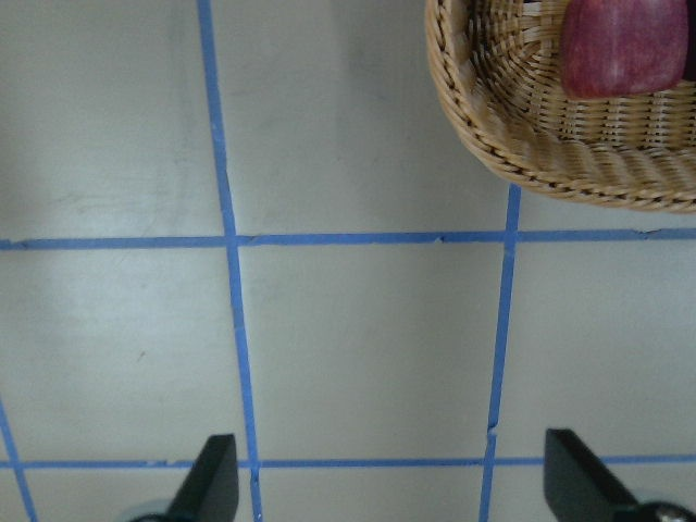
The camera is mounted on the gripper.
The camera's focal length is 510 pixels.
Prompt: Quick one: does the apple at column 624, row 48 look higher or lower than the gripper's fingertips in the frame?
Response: Higher

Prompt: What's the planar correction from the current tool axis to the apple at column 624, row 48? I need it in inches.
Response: Right: 6.4 inches, up: 6.9 inches

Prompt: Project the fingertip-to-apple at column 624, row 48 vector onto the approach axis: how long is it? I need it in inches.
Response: Approx. 7.3 inches

